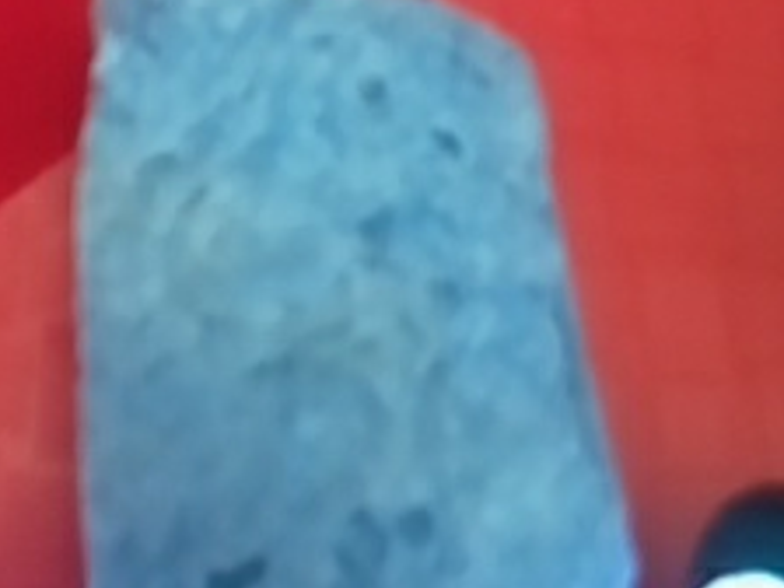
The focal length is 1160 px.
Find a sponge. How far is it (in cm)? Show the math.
Position in the image: (337, 488)
Edge pixels: (82, 484), (617, 473)
Size in pixels = sqrt((617 - 82)^2 + (484 - 473)^2) = 535 px
Actual size: about 2.6 cm
Distance from the camera = focal length * actual size / size in pixels = 1160 * 2.6 / 535 = 5.6 cm
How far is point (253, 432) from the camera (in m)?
0.05
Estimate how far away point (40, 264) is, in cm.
7.8
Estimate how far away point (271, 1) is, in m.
0.06
